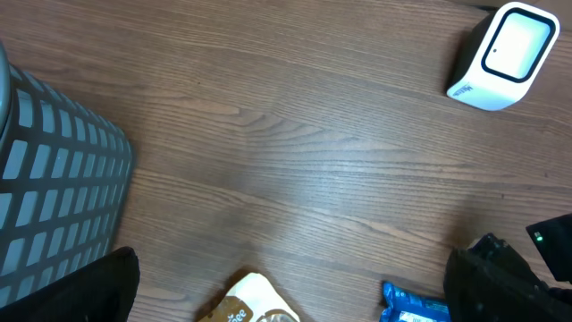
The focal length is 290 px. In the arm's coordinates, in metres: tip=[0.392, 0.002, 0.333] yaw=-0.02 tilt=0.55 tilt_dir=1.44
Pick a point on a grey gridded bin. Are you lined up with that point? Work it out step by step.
Grey gridded bin: at (66, 155)
Where the gripper would land: (270, 204)
Gap right in the picture ≈ -0.176 m
Gap up in the picture ≈ 0.049 m
Picture right, in the arm's axes = (cos(yaw), sin(yaw)) = (cos(-0.02), sin(-0.02)) = (1.000, -0.020)
Picture up, in the arm's axes = (-sin(yaw), cos(yaw)) = (0.020, 1.000)
Move = gap right × picture right + gap up × picture up = -0.176 × (1.000, -0.020) + 0.049 × (0.020, 1.000) = (-0.175, 0.053) m
Goal = tip + move = (0.392, 0.002) + (-0.175, 0.053) = (0.217, 0.055) m
Length of the move = √((-0.175)² + 0.053²) = 0.183 m
Lined up (within 0.02 m)? 0.183 ≥ 0.02, so no
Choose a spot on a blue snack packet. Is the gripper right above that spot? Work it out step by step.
Blue snack packet: at (409, 308)
Where the gripper would land: (270, 204)
Gap right in the picture ≈ 0.202 m
Gap up in the picture ≈ -0.144 m
Picture right, in the arm's axes = (cos(yaw), sin(yaw)) = (cos(-0.02), sin(-0.02)) = (1.000, -0.020)
Picture up, in the arm's axes = (-sin(yaw), cos(yaw)) = (0.020, 1.000)
Move = gap right × picture right + gap up × picture up = 0.202 × (1.000, -0.020) + (-0.144) × (0.020, 1.000) = (0.199, -0.148) m
Goal = tip + move = (0.392, 0.002) + (0.199, -0.148) = (0.591, -0.146) m
Length of the move = √(0.199² + (-0.148)²) = 0.248 m
Lined up (within 0.02 m)? 0.248 ≥ 0.02, so no
